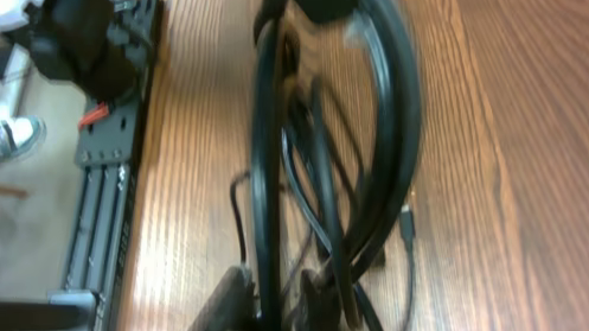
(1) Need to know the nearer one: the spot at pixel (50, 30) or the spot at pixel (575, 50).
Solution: The spot at pixel (50, 30)
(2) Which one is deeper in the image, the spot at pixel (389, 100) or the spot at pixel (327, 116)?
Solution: The spot at pixel (327, 116)
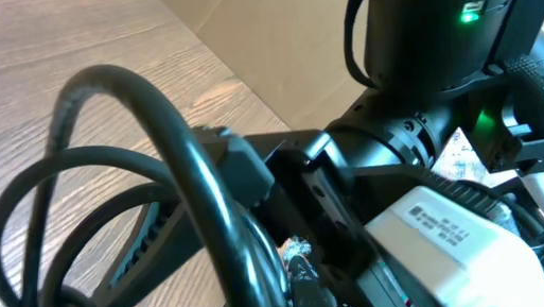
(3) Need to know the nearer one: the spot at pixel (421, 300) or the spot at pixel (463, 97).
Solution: The spot at pixel (421, 300)
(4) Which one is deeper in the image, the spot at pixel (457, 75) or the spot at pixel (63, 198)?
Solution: The spot at pixel (63, 198)
